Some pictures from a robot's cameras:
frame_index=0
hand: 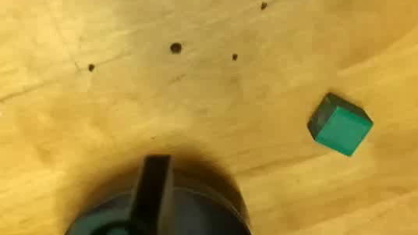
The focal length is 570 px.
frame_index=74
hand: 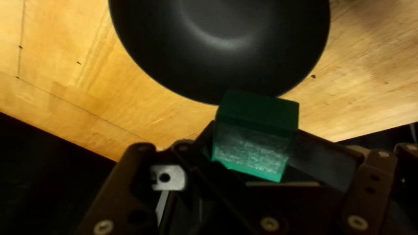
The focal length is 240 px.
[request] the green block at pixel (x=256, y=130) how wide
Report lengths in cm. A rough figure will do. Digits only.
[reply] 4
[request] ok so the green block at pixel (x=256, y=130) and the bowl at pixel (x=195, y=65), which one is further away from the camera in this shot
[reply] bowl
